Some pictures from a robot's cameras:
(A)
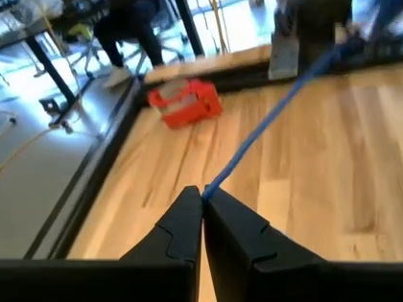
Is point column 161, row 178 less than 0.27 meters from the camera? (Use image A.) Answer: nope
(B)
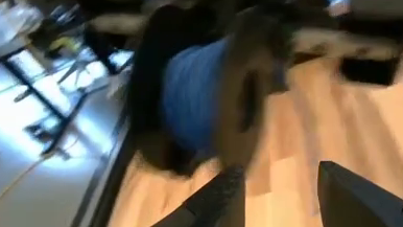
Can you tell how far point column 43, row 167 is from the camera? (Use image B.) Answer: 2.77 meters
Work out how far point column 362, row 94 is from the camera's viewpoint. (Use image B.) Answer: 0.49 meters
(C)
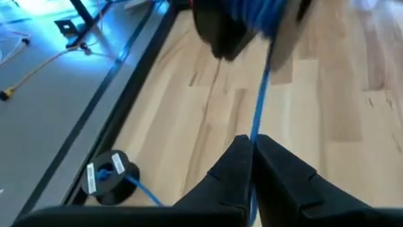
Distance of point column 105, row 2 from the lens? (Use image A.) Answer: 1.79 meters
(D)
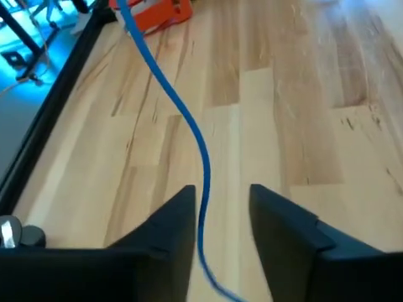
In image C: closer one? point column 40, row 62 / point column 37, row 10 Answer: point column 40, row 62
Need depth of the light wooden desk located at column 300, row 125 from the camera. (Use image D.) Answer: 0.27 meters
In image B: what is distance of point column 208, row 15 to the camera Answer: 0.17 meters
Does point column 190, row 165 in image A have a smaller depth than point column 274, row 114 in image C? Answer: nope
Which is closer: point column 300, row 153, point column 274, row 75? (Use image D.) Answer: point column 300, row 153
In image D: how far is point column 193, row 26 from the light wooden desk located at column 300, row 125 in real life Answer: 0.27 meters
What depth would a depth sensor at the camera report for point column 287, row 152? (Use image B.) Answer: 0.48 meters
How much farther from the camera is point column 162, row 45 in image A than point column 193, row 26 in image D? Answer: 2.08 meters
